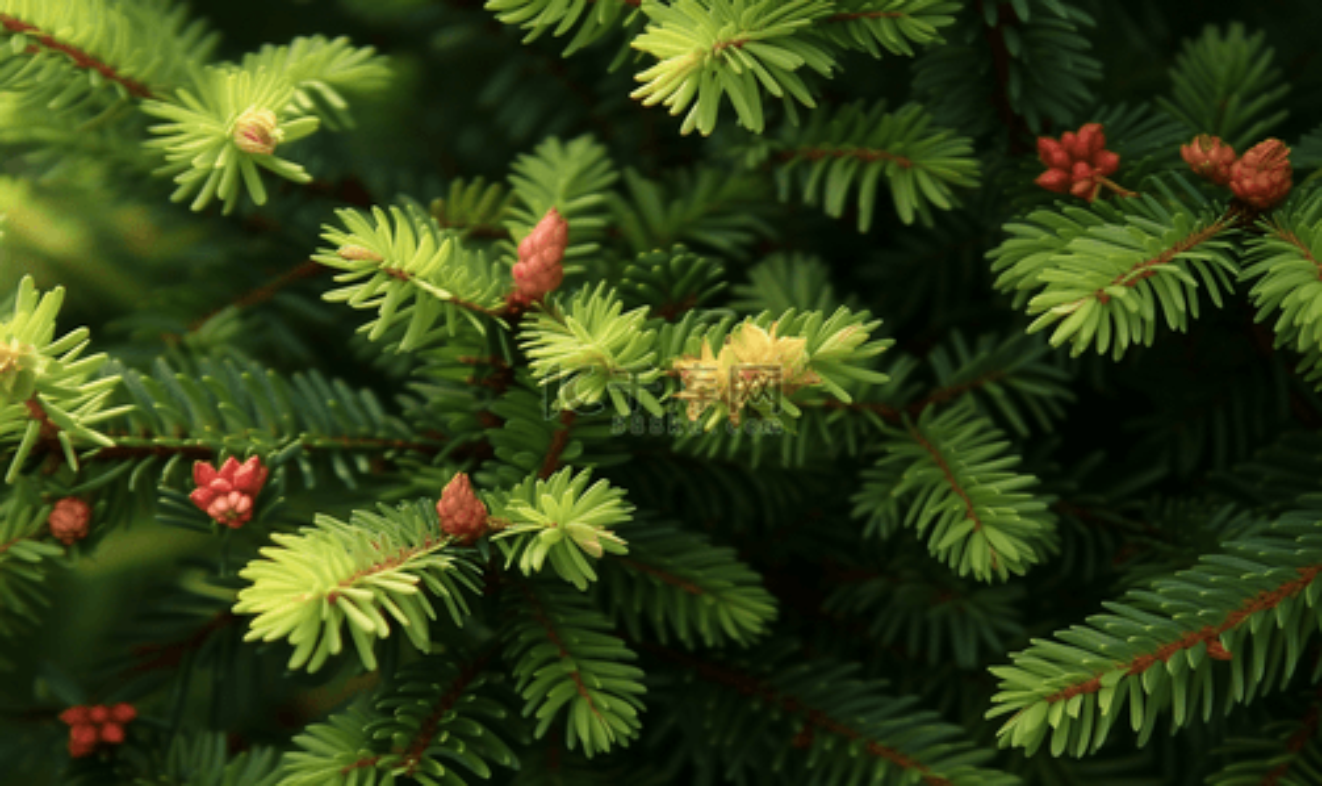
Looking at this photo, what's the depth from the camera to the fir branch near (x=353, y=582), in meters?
0.32 meters
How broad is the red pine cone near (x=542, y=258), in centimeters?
1 centimeter
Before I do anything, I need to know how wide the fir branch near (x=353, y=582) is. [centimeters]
3 centimeters
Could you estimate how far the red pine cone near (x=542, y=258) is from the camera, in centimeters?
35 centimeters
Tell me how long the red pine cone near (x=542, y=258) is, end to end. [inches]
1 inch
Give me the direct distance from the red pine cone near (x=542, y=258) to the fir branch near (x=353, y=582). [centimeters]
9 centimeters
